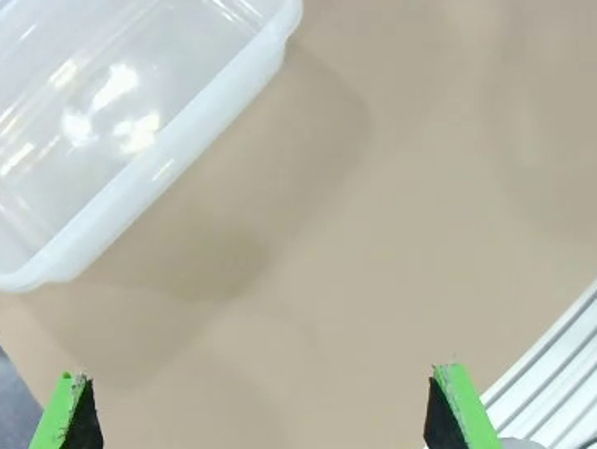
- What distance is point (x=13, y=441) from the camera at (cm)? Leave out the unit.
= 133.5
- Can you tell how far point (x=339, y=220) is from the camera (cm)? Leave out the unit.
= 50.2
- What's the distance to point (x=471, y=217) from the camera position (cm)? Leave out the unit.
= 50.0
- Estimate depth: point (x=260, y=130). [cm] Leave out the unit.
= 52.2
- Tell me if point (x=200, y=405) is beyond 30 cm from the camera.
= Yes
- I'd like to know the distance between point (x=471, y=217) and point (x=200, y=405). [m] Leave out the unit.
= 0.280
